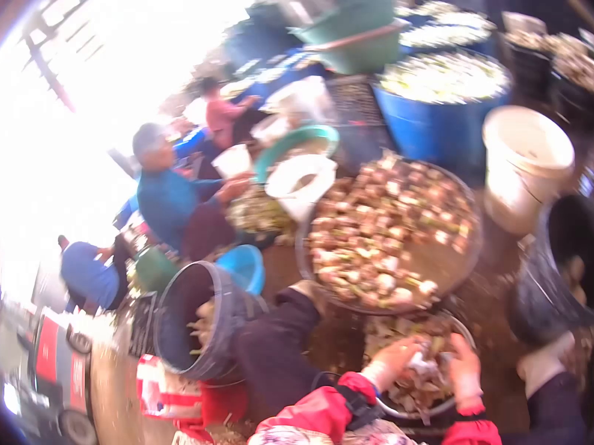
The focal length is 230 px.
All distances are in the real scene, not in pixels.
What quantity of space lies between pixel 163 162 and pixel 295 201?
699 millimetres

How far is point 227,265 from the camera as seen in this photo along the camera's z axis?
3.825 feet

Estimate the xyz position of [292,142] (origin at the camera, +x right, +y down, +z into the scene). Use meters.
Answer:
(-0.037, -0.569, 1.561)

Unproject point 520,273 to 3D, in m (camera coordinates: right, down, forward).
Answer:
(0.575, 0.128, 0.369)

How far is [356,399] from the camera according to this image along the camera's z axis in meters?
0.311

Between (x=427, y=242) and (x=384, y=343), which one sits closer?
(x=384, y=343)

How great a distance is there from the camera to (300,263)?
761 millimetres

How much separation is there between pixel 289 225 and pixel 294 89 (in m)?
1.364

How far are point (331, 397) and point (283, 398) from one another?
0.169 metres

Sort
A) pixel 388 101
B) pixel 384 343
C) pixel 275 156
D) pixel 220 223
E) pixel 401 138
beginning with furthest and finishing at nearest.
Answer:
pixel 275 156 > pixel 220 223 > pixel 401 138 > pixel 388 101 > pixel 384 343

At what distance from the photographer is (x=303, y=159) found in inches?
43.82

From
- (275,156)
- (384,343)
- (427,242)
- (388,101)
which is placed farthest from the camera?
(275,156)

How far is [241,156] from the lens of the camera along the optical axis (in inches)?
64.67

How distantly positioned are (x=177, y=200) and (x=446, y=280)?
1.260 meters

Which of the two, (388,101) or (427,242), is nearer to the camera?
(427,242)

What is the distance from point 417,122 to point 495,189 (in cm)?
40.6

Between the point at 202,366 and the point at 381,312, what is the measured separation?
50.7 centimetres

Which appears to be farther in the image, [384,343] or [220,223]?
[220,223]

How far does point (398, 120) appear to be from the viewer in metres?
0.835

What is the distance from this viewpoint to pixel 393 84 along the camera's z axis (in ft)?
2.377

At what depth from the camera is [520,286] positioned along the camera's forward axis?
0.363 meters

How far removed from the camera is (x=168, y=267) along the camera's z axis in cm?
136.1

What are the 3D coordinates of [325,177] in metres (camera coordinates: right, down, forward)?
(0.117, -0.184, 0.926)
